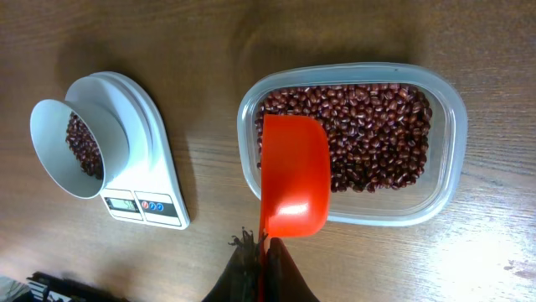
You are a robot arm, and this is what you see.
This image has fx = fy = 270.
Where would you grab the white scale located at (142, 197), its left or right side, to pull it in toward the middle of the image? Return JSON.
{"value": "right"}

Placing a thin print of this photo face down on a lightbox and looking down through the paper, which side would the white scale located at (142, 197) appear on: right or left? Return JSON.
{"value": "right"}

